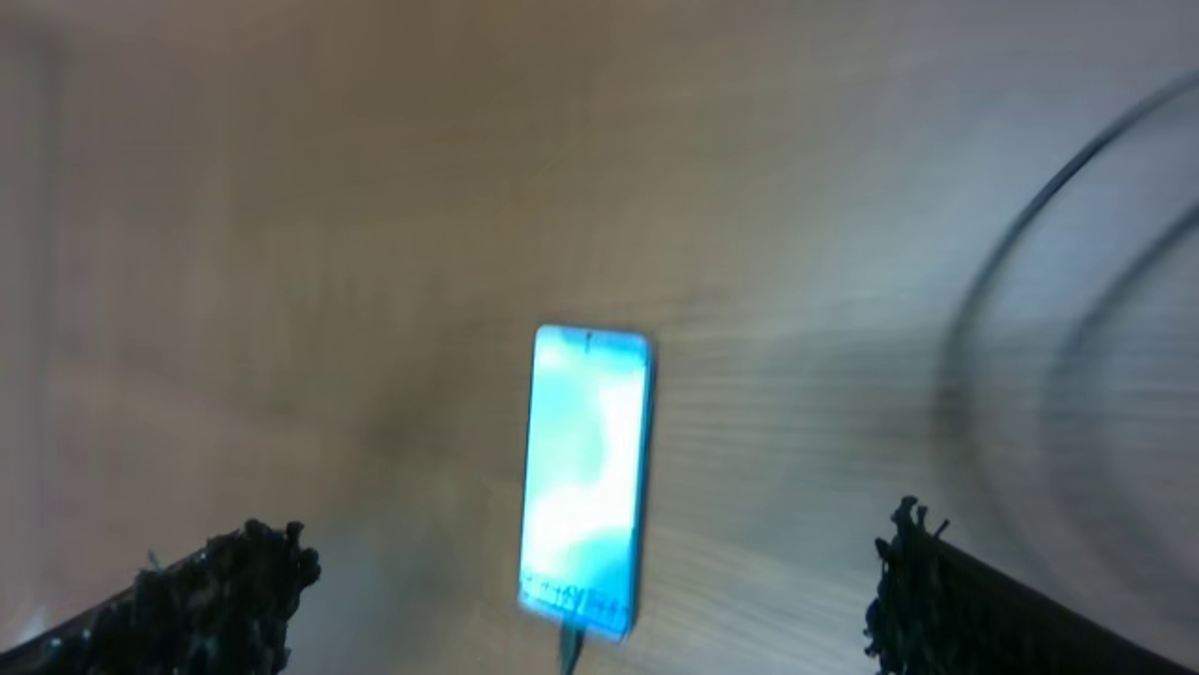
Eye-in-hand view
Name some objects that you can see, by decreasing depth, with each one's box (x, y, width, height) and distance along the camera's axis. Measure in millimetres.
- smartphone: [519, 324, 135, 315], 345 mm
- black cable: [933, 71, 266, 471], 264 mm

